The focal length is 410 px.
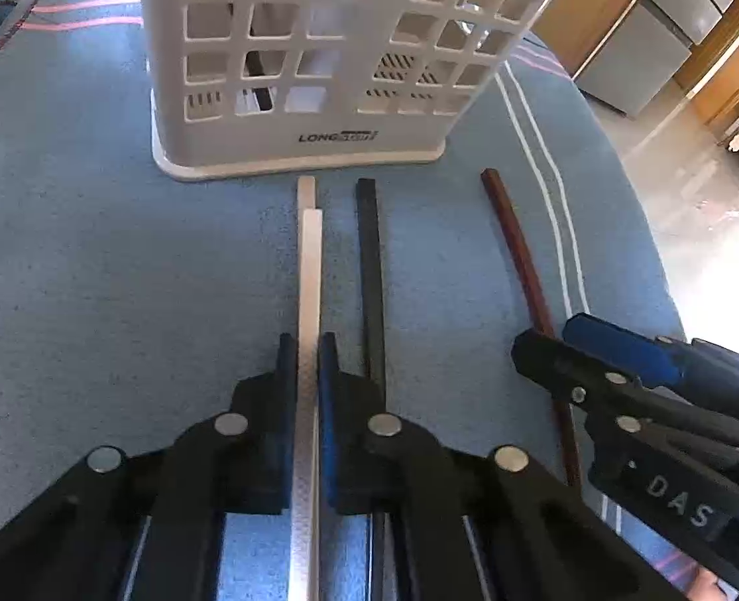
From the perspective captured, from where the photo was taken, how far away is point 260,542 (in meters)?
0.113

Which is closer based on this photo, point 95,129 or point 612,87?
point 95,129

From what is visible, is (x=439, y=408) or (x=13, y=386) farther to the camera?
(x=439, y=408)

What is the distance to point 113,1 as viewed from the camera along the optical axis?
14.5 centimetres

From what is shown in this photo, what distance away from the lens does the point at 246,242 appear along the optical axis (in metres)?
0.145

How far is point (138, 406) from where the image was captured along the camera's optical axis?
0.368 feet

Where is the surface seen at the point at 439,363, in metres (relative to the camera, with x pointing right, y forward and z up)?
(0.027, 0.155, -0.025)

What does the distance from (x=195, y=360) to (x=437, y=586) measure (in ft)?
0.342

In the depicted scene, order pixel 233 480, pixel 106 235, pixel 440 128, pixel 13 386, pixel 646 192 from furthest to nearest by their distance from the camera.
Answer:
pixel 646 192, pixel 440 128, pixel 106 235, pixel 13 386, pixel 233 480

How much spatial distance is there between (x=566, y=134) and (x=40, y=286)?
28.8 centimetres

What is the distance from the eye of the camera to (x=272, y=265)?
146mm

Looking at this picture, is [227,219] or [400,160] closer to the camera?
[227,219]

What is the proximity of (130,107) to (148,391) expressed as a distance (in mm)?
122

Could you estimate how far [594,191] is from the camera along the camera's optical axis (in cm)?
22.0

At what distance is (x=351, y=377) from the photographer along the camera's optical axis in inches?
4.14

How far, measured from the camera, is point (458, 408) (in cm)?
15.2

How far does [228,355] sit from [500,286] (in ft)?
0.389

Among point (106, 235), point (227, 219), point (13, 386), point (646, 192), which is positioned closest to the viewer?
point (13, 386)

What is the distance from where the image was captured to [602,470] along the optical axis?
0.090 m

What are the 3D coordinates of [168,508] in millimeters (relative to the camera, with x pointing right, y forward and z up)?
(-32, 56, -36)

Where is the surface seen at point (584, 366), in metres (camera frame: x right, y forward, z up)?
(0.077, 0.130, -0.025)

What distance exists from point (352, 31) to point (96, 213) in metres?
0.112

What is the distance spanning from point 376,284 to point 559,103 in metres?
0.199
